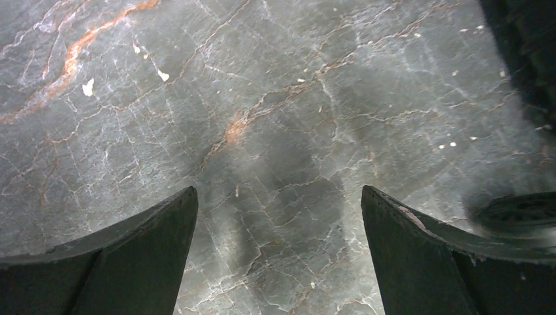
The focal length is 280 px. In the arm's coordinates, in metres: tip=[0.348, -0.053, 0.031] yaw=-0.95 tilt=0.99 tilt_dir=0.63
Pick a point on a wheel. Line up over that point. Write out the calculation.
Wheel: pixel (521, 211)
Where the gripper would land: (279, 193)
Error right in the picture ≈ 0.128 m
Error up in the picture ≈ -0.010 m
Picture right, in the arm's axes = (cos(yaw), sin(yaw)) = (cos(-0.95), sin(-0.95)) = (0.582, -0.813)
Picture up, in the arm's axes = (-sin(yaw), cos(yaw)) = (0.813, 0.582)
Move = error right × picture right + error up × picture up = 0.128 × (0.582, -0.813) + (-0.010) × (0.813, 0.582) = (0.066, -0.110) m
Target = tip + move = (0.348, -0.053) + (0.066, -0.110) = (0.414, -0.163) m
Length of the move = √(0.066² + (-0.110)²) = 0.128 m
Already lined up (within 0.02 m)? 0.128 ≥ 0.02, so no
